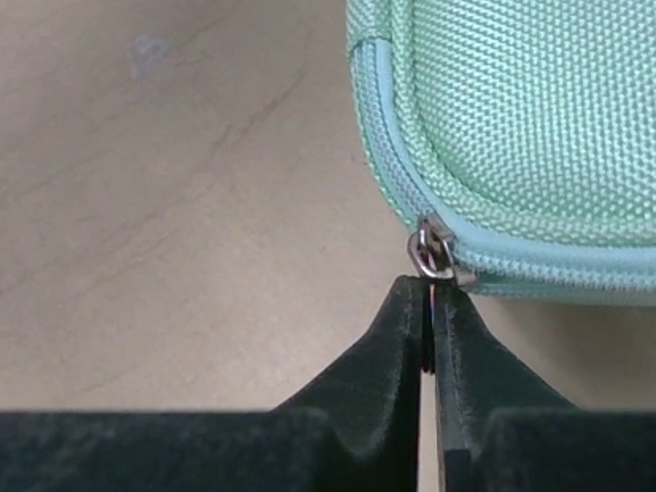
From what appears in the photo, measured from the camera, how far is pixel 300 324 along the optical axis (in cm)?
22.3

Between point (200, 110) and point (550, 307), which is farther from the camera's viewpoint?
point (200, 110)

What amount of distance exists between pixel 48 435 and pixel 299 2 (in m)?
0.222

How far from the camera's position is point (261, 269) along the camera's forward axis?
0.230 meters

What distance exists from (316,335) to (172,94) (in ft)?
0.330

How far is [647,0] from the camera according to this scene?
109 millimetres

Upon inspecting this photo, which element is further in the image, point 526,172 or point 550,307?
point 550,307

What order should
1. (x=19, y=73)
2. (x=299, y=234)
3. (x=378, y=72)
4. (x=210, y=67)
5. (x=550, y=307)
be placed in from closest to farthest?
(x=378, y=72), (x=550, y=307), (x=299, y=234), (x=210, y=67), (x=19, y=73)

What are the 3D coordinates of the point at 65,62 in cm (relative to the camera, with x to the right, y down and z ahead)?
(-9.5, -6.8, 26.9)

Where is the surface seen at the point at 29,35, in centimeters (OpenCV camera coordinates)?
(-11.2, -8.0, 27.8)

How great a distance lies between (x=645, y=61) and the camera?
0.107 m

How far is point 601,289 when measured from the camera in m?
0.114

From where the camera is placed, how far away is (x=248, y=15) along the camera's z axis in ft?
0.803

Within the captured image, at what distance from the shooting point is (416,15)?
0.131 metres

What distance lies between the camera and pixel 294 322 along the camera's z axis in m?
0.224

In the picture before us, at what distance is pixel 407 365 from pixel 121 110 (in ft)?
0.632

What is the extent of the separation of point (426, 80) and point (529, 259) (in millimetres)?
39

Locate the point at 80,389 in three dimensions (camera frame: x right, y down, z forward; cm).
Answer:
(-8.1, 4.8, 24.8)

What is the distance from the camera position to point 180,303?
0.239 meters

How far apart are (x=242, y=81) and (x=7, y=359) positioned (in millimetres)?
127

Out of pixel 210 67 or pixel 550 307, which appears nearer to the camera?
pixel 550 307

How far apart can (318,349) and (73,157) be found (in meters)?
0.116

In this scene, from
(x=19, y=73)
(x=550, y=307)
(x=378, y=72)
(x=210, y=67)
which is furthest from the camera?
(x=19, y=73)
